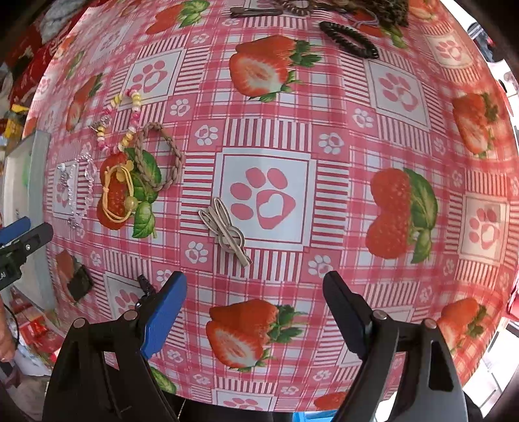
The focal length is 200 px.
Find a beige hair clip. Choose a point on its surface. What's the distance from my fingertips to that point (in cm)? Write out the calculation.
Where the fingertips would meet: at (256, 277), depth ≈ 12.9 cm
Beige hair clip: at (225, 230), depth ≈ 14.8 cm
Ahead = object depth − fingertip depth = 14.8 − 12.9 = 1.9 cm
Right of the fingertips ≈ -2.2 cm
Down from the fingertips ≈ -3.0 cm
Straight-line distance = √(ahead² + right² + down²) = √(1.9² + (-2.2)² + (-3.0)²) = 4.2 cm
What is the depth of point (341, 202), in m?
0.141
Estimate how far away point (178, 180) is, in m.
0.151
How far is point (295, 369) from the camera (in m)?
0.156
